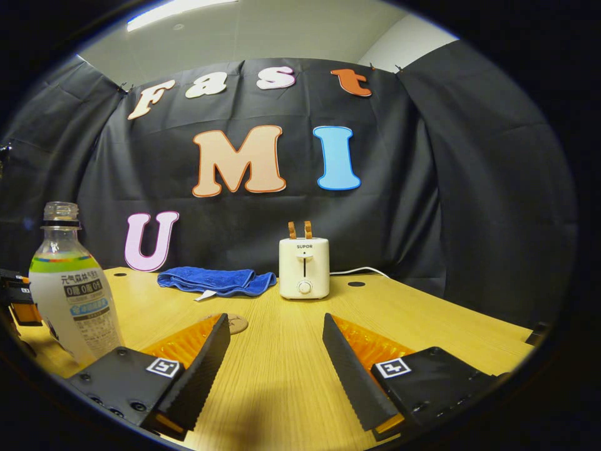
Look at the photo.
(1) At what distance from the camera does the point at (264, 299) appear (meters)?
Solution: 0.457 m.
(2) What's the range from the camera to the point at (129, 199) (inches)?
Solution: 24.6 in.
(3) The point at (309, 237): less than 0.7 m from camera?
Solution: Yes.
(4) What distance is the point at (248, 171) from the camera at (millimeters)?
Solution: 638 mm.
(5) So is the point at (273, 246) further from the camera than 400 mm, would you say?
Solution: Yes.
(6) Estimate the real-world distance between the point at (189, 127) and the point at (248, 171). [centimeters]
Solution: 36.0 cm.
